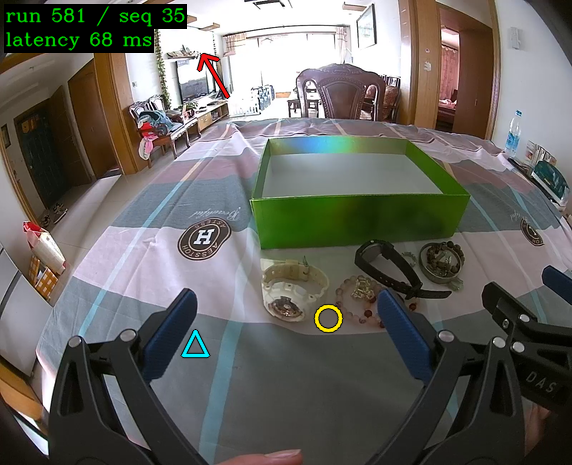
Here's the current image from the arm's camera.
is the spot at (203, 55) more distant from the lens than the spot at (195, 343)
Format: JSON {"value": true}
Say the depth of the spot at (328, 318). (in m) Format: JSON {"value_m": 0.194}
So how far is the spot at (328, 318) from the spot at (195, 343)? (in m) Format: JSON {"value_m": 0.131}
